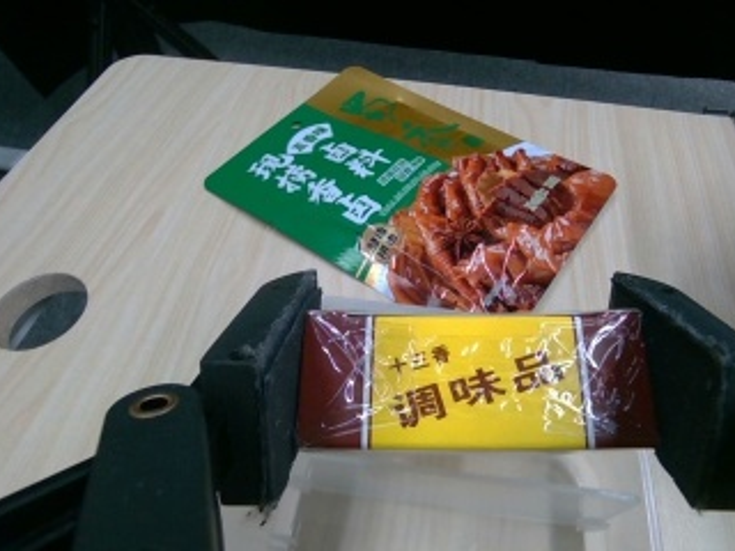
Determine the length of the yellow label at column 476, row 375. Reply in plain English. The span of the yellow label at column 476, row 375 along its longest direction is 3.5 cm.
is the yellow label at column 476, row 375 over 4 cm wide
Write 1 for yes and 0 for no. 0
